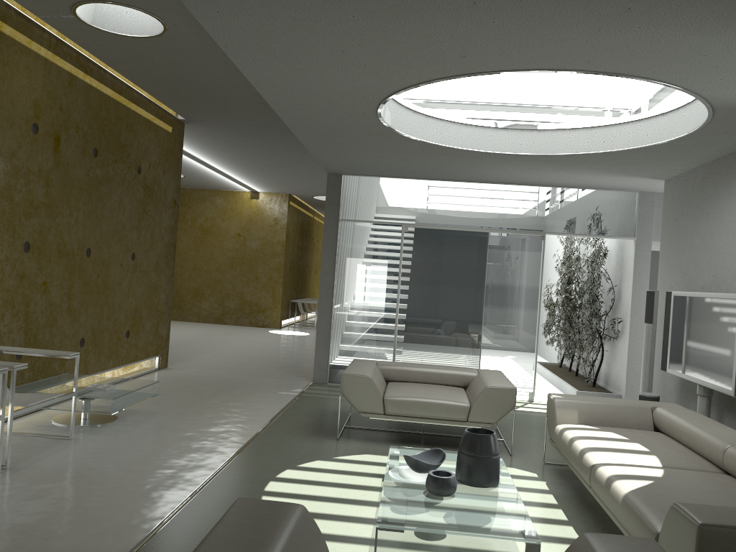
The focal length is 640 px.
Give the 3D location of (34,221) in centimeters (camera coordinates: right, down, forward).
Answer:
(-284, -46, 544)

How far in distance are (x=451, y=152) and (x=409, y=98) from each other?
1.00 metres

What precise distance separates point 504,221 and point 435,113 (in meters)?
2.48

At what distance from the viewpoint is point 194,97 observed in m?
7.24

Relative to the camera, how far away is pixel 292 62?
13.0ft

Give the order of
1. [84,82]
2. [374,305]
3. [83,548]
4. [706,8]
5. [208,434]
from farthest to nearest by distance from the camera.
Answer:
[374,305], [84,82], [208,434], [83,548], [706,8]

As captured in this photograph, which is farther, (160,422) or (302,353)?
(302,353)

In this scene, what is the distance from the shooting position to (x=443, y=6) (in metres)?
3.01

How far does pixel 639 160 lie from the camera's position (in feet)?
20.1

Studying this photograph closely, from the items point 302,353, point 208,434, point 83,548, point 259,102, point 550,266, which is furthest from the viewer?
point 550,266

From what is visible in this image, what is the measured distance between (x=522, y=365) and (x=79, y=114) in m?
5.68

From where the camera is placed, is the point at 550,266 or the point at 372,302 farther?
the point at 550,266

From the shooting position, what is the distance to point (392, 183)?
26.7 feet

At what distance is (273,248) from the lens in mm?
15511

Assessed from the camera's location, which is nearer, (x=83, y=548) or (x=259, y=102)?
(x=83, y=548)

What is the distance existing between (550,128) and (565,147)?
0.24 metres

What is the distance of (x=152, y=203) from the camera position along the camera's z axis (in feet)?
25.4

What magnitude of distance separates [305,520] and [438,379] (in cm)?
396

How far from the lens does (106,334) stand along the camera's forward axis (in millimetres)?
6846

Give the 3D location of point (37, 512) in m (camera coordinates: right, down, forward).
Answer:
(-1.80, 1.28, 3.46)

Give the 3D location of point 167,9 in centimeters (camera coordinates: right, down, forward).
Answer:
(-150, -200, 479)

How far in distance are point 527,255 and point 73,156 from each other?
17.1 feet

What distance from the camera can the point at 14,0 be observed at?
482cm
